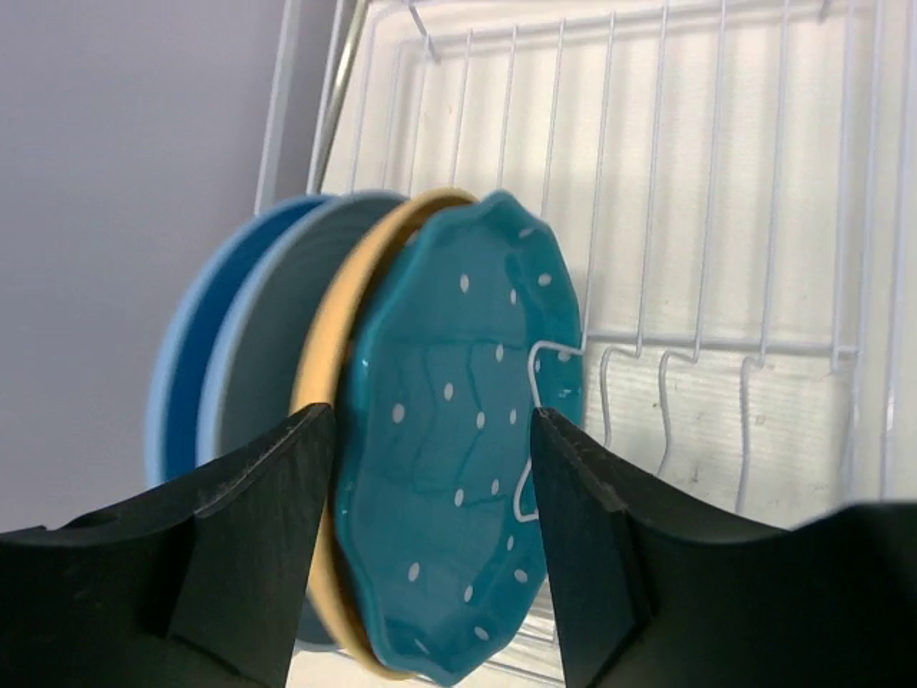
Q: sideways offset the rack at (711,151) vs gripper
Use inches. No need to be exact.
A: Roughly 6 inches right for the rack at (711,151).
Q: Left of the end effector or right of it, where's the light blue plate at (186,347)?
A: Left for the light blue plate at (186,347).
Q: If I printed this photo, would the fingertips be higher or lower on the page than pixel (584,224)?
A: In the photo, the fingertips appear lower than pixel (584,224).
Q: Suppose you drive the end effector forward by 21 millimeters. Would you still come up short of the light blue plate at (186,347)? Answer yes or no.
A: yes
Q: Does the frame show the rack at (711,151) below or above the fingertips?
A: In the frame, the rack at (711,151) is above the fingertips.
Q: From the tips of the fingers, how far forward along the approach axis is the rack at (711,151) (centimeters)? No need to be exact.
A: 21 centimeters along the approach axis.
